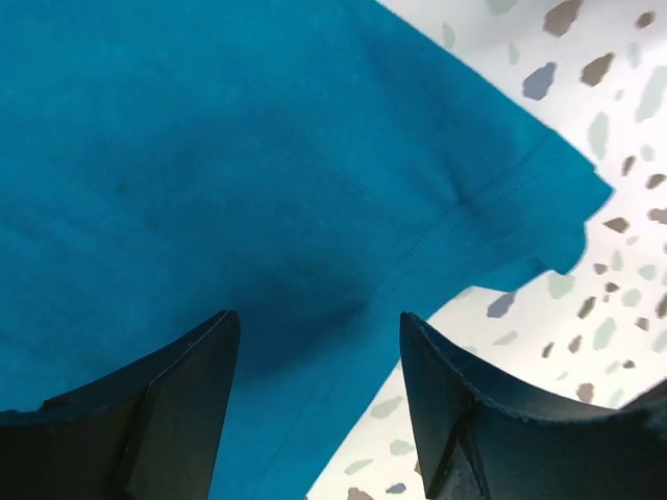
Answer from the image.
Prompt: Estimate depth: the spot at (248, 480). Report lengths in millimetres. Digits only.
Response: 179

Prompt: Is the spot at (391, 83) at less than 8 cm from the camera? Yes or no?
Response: no

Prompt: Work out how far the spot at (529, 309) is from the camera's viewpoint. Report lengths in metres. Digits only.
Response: 0.209

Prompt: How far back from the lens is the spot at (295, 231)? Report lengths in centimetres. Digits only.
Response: 15.0

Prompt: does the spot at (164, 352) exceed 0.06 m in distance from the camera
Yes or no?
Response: yes

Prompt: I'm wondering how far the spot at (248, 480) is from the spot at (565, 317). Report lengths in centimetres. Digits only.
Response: 18.1

